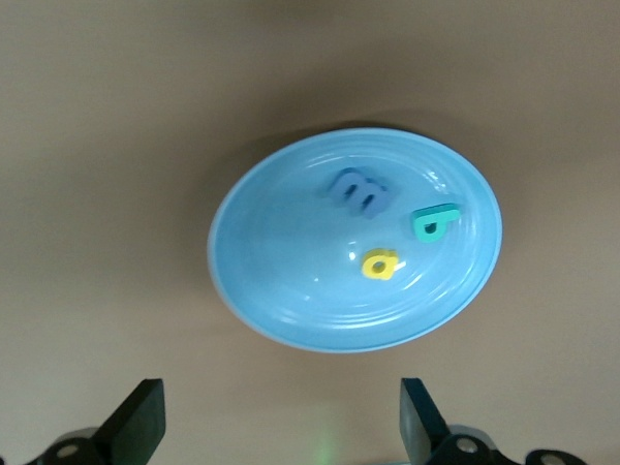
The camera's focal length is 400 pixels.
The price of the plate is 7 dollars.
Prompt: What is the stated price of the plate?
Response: The stated price of the plate is 7 dollars.

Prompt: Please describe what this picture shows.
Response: A light blue plate holding three small letter-shaped pieces, one blue, one teal and one yellow, rests on a plain beige surface, with two dark gripper fingers visible at the bottom edge.

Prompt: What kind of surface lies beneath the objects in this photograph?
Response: A plain beige surface

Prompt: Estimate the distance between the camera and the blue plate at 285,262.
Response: 301 mm

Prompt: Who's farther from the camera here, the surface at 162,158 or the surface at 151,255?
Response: The surface at 151,255

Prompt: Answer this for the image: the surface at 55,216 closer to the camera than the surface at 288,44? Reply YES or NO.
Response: NO

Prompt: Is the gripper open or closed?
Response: Open

